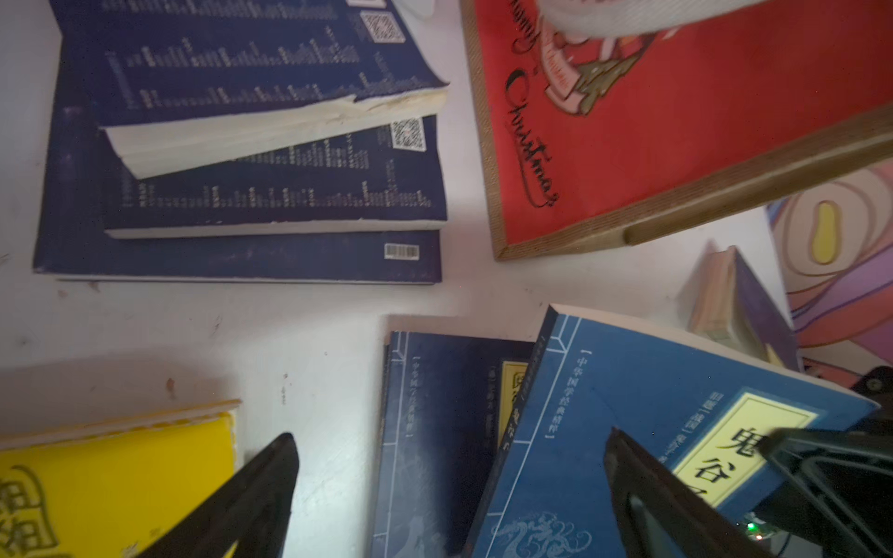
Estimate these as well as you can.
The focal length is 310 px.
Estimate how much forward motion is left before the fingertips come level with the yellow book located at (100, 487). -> around 0.6 in
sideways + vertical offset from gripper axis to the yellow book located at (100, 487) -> 5.6 in left; 1.7 in down
